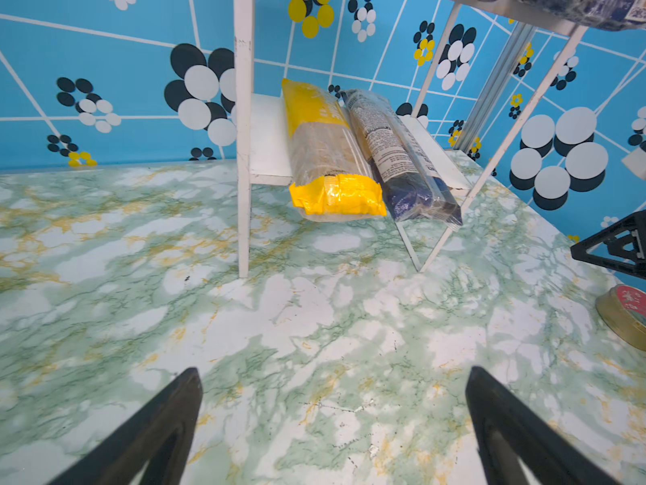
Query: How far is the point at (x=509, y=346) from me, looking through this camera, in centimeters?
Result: Maybe 39.1 centimeters.
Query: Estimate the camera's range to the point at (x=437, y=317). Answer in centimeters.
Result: 40.1 centimeters.
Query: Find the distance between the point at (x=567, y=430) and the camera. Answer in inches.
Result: The depth is 13.0 inches.
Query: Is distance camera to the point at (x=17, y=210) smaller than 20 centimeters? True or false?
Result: False
